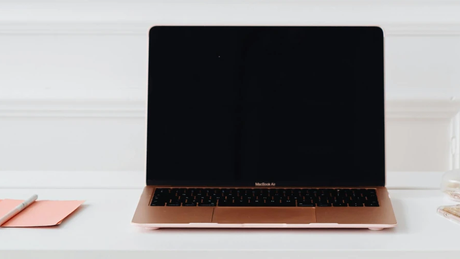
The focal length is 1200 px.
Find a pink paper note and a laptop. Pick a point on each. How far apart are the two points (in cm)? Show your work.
Pink paper note: pixel (22, 218), depth ≈ 141.7 cm
Laptop: pixel (265, 130), depth ≈ 152.4 cm
Gap across the image ≈ 30.4 cm
Depth gap = 152.4 - 141.7 = 10.7 cm
Total distance = √(gap across the image² + depth gap²) = √(30.4² + 10.7²) = 32.2 cm
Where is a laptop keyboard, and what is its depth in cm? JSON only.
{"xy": [265, 197], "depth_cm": 147.2}
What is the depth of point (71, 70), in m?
1.741
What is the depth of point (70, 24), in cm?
172.7
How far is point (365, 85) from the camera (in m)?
1.535
